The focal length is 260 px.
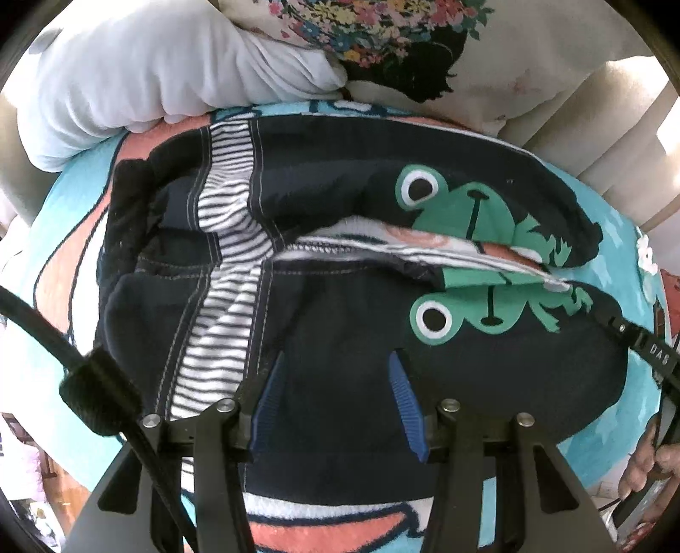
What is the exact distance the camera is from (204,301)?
0.13 metres

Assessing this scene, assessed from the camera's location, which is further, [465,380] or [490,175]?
[490,175]

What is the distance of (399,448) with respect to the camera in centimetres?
11.7

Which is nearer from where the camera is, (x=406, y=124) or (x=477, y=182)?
(x=477, y=182)

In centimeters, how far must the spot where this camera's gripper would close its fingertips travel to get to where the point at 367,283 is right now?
4.5

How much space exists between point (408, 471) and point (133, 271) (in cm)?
19.5

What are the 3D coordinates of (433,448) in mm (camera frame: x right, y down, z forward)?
(27, 47, 60)

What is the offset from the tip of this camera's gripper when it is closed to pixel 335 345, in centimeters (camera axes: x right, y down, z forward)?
(-0.1, -0.3, 0.5)

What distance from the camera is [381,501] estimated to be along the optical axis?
4.10 inches

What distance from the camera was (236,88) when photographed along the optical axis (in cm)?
17.5

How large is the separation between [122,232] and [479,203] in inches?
9.36

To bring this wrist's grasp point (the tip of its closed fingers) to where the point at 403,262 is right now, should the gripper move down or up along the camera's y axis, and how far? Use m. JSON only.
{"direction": "up", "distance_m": 0.048}

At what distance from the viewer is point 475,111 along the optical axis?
0.19m

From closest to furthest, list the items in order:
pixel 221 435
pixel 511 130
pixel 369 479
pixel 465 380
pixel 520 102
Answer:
pixel 221 435 → pixel 369 479 → pixel 465 380 → pixel 520 102 → pixel 511 130

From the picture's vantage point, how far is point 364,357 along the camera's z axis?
136 millimetres

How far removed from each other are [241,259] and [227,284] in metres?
0.02

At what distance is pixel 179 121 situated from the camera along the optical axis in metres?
0.21

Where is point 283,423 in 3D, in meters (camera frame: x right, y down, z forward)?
(-0.028, 0.070, 0.117)

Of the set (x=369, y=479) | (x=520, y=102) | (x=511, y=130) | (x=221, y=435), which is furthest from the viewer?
(x=511, y=130)

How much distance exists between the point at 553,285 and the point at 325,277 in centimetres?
17.4

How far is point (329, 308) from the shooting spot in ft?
0.47

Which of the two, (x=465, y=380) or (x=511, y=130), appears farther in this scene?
(x=511, y=130)

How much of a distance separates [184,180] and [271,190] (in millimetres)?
74

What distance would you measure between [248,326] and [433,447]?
0.346 ft

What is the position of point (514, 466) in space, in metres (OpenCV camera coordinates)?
(0.050, 0.052, 0.047)

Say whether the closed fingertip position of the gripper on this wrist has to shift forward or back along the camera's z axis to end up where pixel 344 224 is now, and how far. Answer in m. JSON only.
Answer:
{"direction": "forward", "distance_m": 0.039}

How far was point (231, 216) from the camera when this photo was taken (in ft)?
0.46
